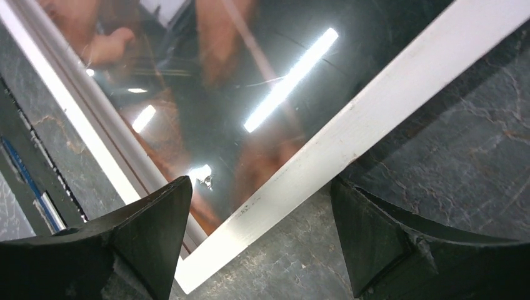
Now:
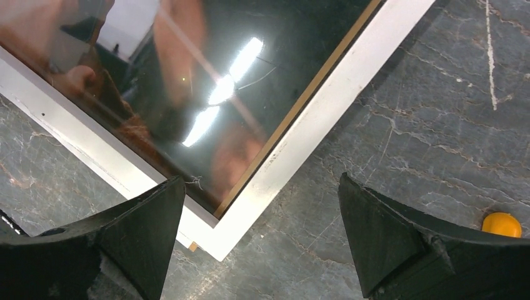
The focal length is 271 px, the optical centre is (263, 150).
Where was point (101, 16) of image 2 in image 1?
out of view
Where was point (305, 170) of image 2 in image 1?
hidden
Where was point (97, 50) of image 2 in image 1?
[139, 11]
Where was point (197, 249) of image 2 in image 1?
hidden
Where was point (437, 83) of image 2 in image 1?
out of view
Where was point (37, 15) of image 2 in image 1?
out of view
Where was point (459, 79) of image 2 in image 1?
out of view
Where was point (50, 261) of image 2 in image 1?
on the gripper
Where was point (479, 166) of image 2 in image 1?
out of view
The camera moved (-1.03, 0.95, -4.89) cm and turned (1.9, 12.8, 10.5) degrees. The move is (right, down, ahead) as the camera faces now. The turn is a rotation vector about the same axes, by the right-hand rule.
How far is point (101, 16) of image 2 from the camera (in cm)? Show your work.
Match in image 1: out of view, so can't triangulate
Depth by eye ≈ 20.9 cm
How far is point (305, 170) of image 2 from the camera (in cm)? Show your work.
Match in image 1: hidden, so can't triangulate
Depth by eye ≈ 20.0 cm
